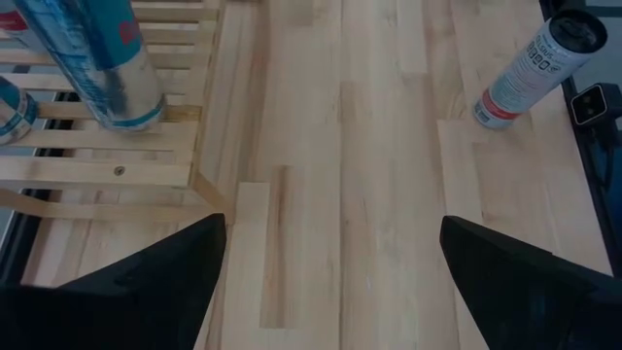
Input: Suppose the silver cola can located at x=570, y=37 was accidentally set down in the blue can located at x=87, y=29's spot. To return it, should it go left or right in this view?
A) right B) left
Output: A
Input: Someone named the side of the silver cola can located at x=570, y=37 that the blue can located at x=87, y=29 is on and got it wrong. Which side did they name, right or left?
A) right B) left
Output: A
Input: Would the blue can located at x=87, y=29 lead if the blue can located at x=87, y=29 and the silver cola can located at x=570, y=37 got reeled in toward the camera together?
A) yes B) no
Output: A
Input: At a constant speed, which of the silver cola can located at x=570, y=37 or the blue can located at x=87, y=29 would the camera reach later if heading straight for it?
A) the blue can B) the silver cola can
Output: B
